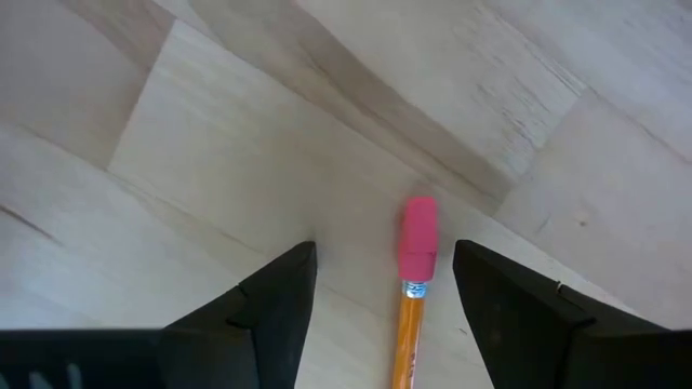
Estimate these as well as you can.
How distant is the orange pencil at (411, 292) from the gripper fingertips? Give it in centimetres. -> 1.5
